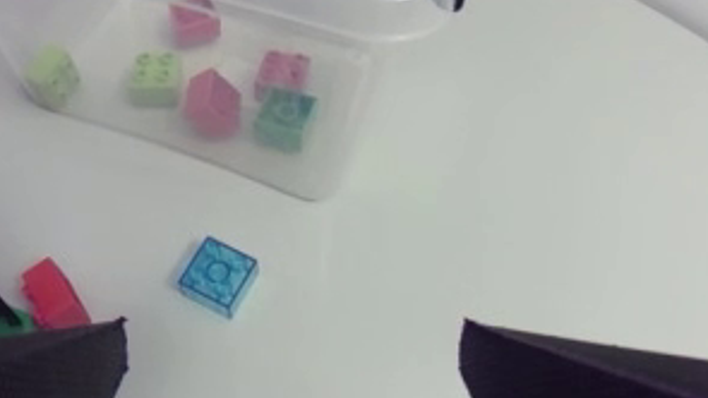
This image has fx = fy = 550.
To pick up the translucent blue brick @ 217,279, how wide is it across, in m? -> 0.033
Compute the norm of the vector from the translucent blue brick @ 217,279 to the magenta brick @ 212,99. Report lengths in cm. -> 9.3
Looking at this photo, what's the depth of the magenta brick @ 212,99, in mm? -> 271
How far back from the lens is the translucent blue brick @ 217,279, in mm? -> 281
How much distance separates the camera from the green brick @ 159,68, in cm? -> 26.3
